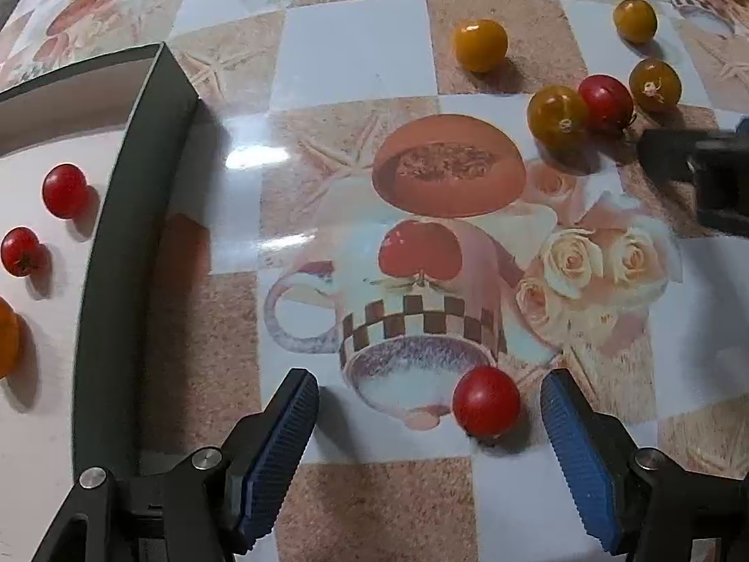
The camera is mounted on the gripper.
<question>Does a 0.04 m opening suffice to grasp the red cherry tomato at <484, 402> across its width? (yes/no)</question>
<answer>yes</answer>
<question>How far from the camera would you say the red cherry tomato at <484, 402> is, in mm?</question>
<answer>Roughly 109 mm.</answer>
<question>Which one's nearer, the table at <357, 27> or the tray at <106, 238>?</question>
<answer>The tray is closer.</answer>
